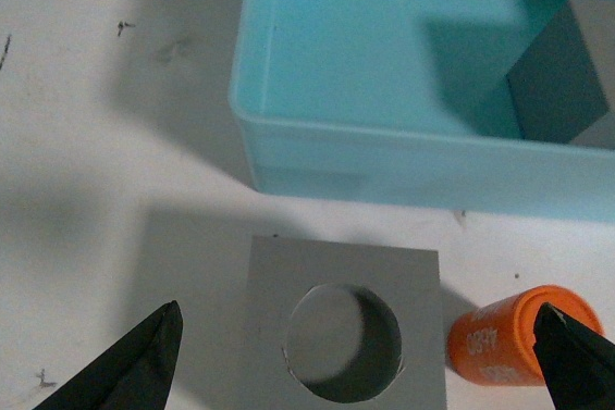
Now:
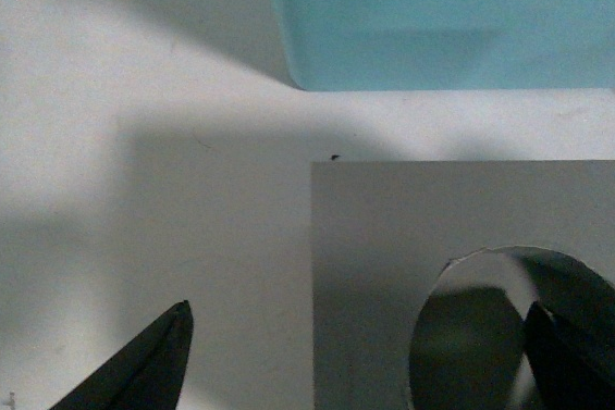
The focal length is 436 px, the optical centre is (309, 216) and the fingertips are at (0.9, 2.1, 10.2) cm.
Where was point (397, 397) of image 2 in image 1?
[279, 347]
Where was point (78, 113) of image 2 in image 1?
[114, 193]
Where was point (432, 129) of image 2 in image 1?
[337, 223]
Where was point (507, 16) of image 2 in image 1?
[373, 170]
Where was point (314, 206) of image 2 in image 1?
[250, 257]
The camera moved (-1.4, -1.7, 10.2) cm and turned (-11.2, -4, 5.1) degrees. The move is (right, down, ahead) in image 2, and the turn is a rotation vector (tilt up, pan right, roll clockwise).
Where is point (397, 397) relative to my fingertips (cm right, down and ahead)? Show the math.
Same point in image 1: (279, 347)
Lens distortion: small
Corrected for the turn = (279, 347) rotated by (11.2, 4, -5.1) degrees = (318, 259)
Disparity in y = 259 - 397 = -138 px
Pixels from centre = 259 - 216 = 43 px
Depth = (focal length × move down - pixels from centre × move ahead) / disparity = (436 × (-1.7) - 43 × 10.2) / (-138) = (-741.2 - 438.6) / (-138) = -1179.8 / (-138) = 8.5 cm
Right of the camera = (x - centre x) × depth / focal length = (397 - 309) × 8.5 / 436 = 1.7 cm
Down from the camera = (y - centre y) × depth / focal length = (397 - 216) × 8.5 / 436 = 3.5 cm
Offset = (right, down, depth) - fingertips = (1.7, 3.5, 8.5) - (0.9, 2.1, 10.2) = (0.8, 1.4, -1.7) cm
Would the fingertips close on that exact spot? yes
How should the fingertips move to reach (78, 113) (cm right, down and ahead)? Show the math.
Same point in image 1: (114, 193)
Lens distortion: small
Corrected for the turn = (114, 193) rotated by (11.2, 4, -5.1) degrees = (140, 124)
Disparity in x = 140 - 78 = 62 px
Pixels from centre = 140 - 309 = -169 px
Depth = (focal length × move right - pixels from centre × move ahead) / disparity = (436 × (-1.4) - (-169) × 10.2) / 62 = (-610.4 - (-1723.8)) / 62 = 1113.4 / 62 = 18.0 cm
Right of the camera = (x - centre x) × depth / focal length = (78 - 309) × 18.0 / 436 = -9.5 cm
Down from the camera = (y - centre y) × depth / focal length = (113 - 216) × 18.0 / 436 = -4.3 cm
Offset = (right, down, depth) - fingertips = (-9.5, -4.3, 18.0) - (0.9, 2.1, 10.2) = (-10.4, -6.4, 7.8) cm
Would the fingertips close on that exact spot? no
